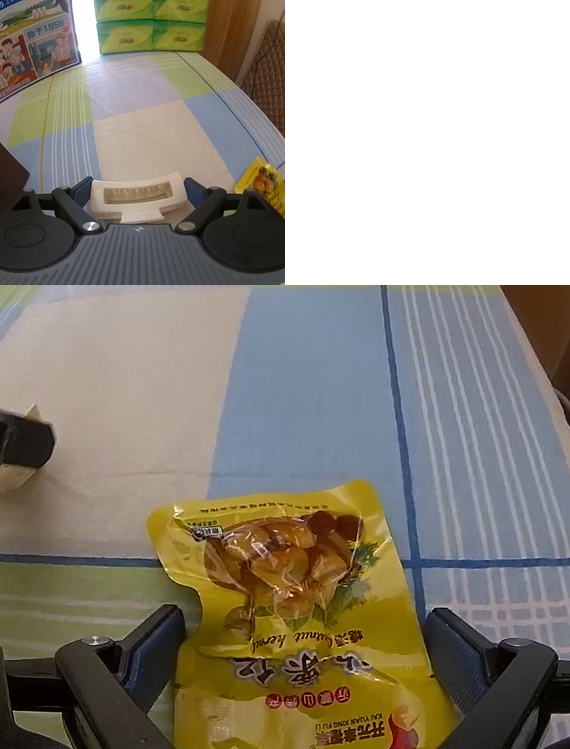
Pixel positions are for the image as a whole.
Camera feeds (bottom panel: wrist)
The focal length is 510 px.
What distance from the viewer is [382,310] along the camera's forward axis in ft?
0.856

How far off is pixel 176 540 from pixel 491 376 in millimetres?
172

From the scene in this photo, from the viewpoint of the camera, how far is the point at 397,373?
0.763 ft

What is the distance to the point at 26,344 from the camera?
10.03 inches

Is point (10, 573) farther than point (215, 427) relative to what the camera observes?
No

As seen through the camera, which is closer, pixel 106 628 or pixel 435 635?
pixel 435 635

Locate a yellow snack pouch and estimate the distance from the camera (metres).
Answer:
(293, 603), 0.141 metres

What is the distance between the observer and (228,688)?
0.428 ft

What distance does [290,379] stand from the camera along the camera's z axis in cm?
23.1

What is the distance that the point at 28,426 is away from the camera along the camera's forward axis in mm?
170

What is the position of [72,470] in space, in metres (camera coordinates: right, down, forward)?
(-0.090, -0.019, 0.204)

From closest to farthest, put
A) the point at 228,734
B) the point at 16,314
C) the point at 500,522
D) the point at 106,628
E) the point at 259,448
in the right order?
the point at 228,734
the point at 106,628
the point at 500,522
the point at 259,448
the point at 16,314

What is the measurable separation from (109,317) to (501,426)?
0.216 meters

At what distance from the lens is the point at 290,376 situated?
9.13 inches

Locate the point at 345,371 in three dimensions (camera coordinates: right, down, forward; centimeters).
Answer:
(2.8, -6.8, 23.4)

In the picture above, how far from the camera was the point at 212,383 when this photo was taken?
0.230m

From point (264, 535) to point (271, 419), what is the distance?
0.081 meters

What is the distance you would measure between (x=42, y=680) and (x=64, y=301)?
269mm
